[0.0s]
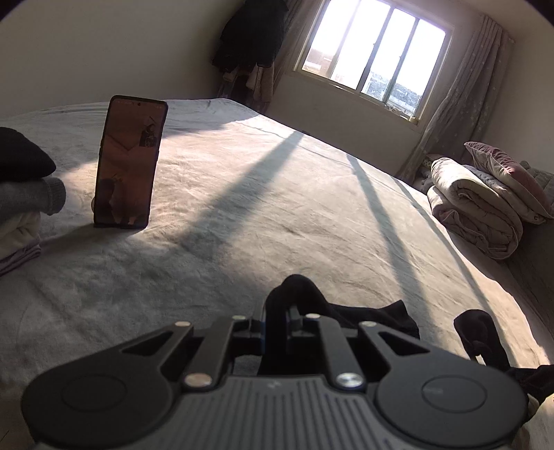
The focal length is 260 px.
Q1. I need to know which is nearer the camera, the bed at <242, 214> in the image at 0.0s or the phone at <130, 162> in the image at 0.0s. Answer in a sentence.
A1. The phone is nearer.

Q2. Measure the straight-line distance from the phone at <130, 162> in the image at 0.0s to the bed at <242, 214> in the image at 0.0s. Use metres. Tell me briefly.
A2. approx 0.204 m

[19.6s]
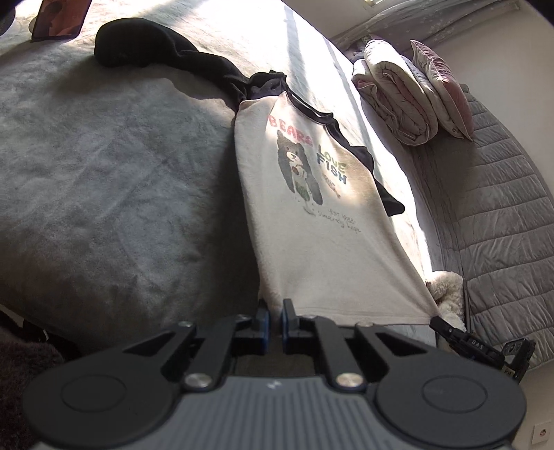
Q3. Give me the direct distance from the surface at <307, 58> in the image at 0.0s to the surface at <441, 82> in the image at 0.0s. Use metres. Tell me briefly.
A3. Around 1.432 m.

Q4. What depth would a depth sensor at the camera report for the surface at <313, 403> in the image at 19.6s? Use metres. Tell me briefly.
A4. Maybe 0.055 m.

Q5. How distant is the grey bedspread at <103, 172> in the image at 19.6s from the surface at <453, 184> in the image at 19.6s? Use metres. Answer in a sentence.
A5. I'd say 1.344 m.

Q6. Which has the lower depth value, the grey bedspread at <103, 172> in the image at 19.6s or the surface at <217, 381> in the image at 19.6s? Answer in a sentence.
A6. The surface at <217, 381> in the image at 19.6s is in front.

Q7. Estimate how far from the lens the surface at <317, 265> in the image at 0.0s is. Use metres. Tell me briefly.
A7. Close to 0.374 m.

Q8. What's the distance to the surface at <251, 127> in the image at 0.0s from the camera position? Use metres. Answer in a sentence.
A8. It's about 1.126 m away.

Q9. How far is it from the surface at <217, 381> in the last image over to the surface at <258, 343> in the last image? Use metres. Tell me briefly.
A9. About 0.040 m apart.

